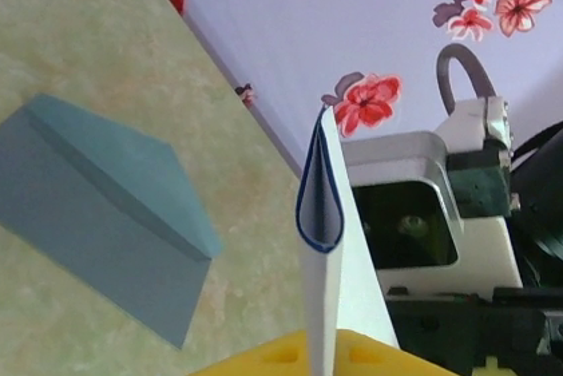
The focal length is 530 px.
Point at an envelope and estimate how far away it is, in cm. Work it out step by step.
Location: (90, 200)
Endpoints: (0, 125), (206, 270)
Span in the image = √((206 − 0)² + (270 − 125)²) = 252 px
Actual span ≈ 22.0 cm
Depth = focal length × actual span / span in the image = 530 × 22.0 / 252 = 46.3 cm
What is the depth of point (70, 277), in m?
0.391
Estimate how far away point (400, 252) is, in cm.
18.1
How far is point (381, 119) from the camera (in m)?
0.768
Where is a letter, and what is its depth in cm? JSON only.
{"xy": [324, 266], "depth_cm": 6.5}
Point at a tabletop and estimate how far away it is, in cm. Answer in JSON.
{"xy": [10, 375], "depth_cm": 32.0}
